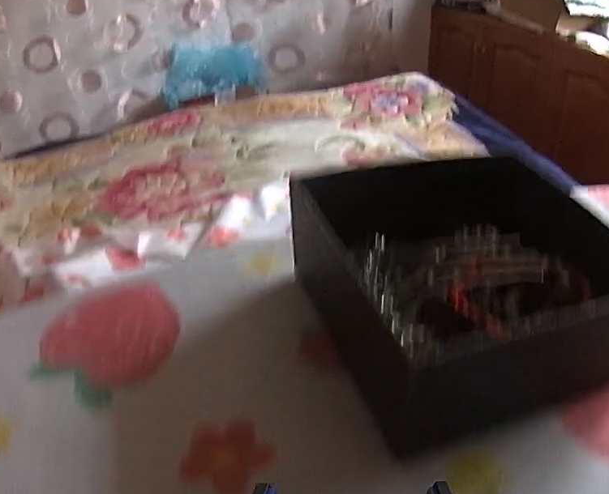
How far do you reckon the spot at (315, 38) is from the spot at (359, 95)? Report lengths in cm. Measured point to point, the spot at (315, 38) and the spot at (359, 95) are 77.2 cm apart.
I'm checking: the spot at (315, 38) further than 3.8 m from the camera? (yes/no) no
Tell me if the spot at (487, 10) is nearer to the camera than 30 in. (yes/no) no
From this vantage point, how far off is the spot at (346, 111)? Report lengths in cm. The spot at (346, 111) sits 129.6 cm from the camera.
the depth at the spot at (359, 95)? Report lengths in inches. The spot at (359, 95) sits 53.5 in from the camera.
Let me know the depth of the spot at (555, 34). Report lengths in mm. Along the camera's viewing axis, the spot at (555, 34) is 1455 mm out.
